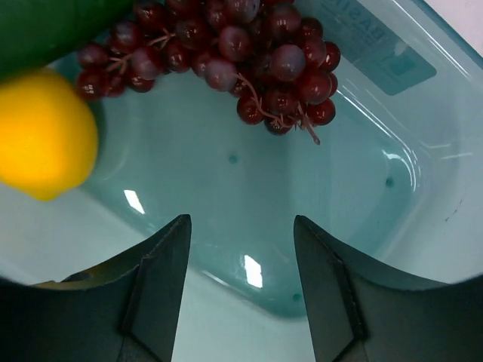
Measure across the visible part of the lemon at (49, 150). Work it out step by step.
Actual size ≈ 8.4 cm
Edge pixels: (49, 69), (49, 200)
Apparent size = 200 − 69 = 131 px
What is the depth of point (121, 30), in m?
0.182
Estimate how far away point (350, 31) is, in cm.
18.1
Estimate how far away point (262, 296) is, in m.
0.258
